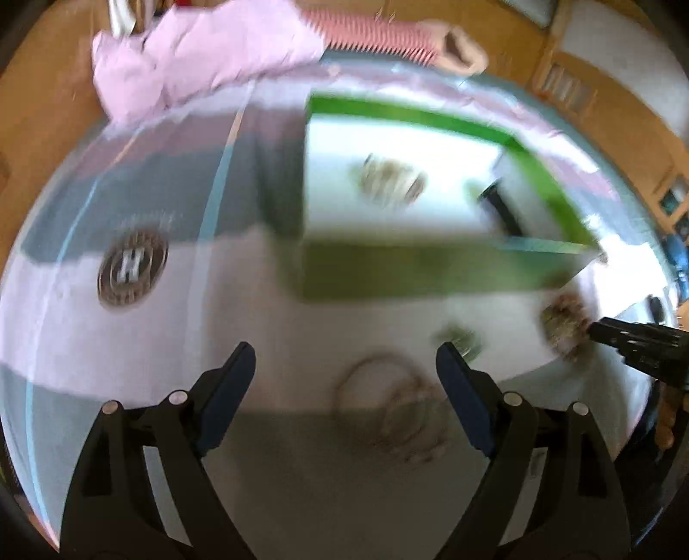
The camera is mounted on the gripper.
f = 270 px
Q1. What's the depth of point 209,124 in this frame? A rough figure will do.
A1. 309 millimetres.

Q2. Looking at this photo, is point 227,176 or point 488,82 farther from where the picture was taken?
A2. Point 488,82.

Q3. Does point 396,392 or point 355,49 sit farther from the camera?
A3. Point 355,49.

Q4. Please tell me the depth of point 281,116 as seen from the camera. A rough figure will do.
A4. 333 millimetres.

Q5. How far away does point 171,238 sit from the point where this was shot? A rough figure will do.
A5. 200 millimetres.

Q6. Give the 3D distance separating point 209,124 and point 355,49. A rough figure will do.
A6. 761 millimetres.

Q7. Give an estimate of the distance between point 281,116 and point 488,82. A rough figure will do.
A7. 1070 millimetres.

